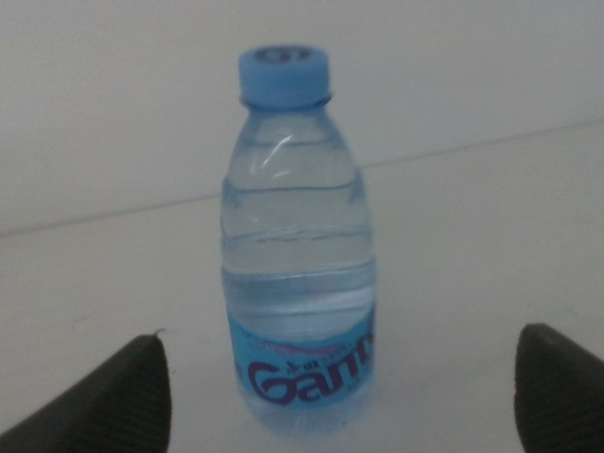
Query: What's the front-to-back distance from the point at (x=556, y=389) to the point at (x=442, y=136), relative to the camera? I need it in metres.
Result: 0.407 m.
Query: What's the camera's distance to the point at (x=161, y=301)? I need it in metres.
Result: 0.346 m.
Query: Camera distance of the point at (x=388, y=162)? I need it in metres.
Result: 0.491 m.
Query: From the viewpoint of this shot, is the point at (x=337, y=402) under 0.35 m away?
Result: Yes.
